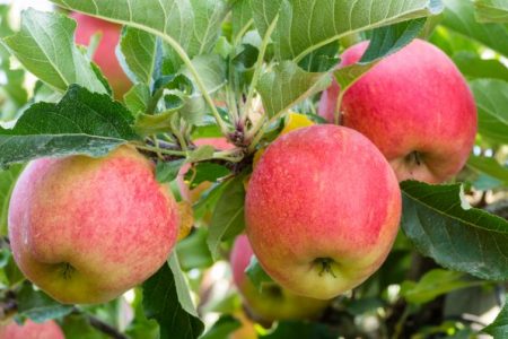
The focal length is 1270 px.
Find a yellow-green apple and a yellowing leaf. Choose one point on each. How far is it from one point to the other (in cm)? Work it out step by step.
Yellow-green apple: pixel (322, 210), depth: about 57.0 cm
Yellowing leaf: pixel (185, 219), depth: about 62.4 cm
Gap in the image plane: about 6.5 cm
Depth gap = 62.4 - 57.0 = 5.4 cm
Straight-line distance = sqrt(gap in the image plane^2 + depth gap^2) = sqrt(6.5^2 + 5.4^2) = 8.5 cm
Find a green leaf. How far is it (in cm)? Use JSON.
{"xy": [379, 50], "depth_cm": 62.8}
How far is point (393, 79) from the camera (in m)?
0.647
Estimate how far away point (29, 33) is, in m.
0.598
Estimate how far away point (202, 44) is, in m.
0.622
